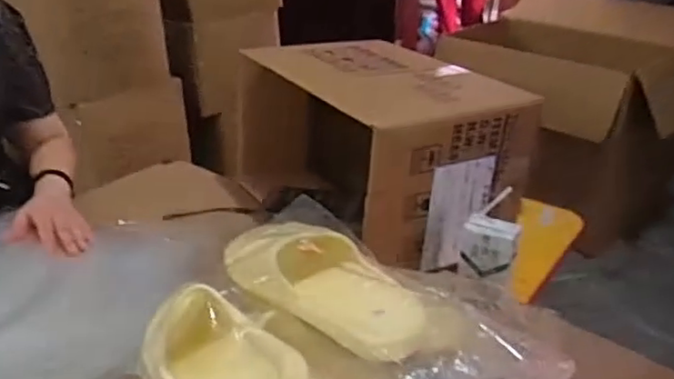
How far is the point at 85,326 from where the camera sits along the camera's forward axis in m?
0.746

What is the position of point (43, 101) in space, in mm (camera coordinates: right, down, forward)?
(-511, -154, 1101)

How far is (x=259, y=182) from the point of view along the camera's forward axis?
1048 mm

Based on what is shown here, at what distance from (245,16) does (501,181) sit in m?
1.365

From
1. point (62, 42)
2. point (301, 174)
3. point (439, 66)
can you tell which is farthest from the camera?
point (62, 42)

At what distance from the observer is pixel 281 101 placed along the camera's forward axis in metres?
1.046

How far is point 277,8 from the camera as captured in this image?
203.5 centimetres

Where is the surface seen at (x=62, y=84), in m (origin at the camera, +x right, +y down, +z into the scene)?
(-0.825, -0.317, 1.900)

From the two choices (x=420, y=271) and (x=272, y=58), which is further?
(x=272, y=58)

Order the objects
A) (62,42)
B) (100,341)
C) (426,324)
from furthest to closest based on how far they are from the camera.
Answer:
(62,42)
(100,341)
(426,324)

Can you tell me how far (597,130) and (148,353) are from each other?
1.279 metres

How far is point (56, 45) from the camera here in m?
1.864

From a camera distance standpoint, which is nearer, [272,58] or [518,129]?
[518,129]

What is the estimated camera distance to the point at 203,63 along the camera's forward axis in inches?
78.11

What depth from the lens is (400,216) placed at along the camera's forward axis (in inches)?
30.75

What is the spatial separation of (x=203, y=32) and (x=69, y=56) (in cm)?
40.0

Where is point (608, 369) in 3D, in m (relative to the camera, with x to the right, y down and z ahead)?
(0.295, 0.196, 0.692)

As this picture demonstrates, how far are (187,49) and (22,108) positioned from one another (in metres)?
0.952

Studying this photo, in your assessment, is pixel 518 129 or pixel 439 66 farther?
pixel 439 66

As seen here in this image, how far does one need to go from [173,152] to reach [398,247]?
136.1 cm

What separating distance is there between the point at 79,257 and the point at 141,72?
1.184 m

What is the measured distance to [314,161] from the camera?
1.048 metres

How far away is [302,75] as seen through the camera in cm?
88.2
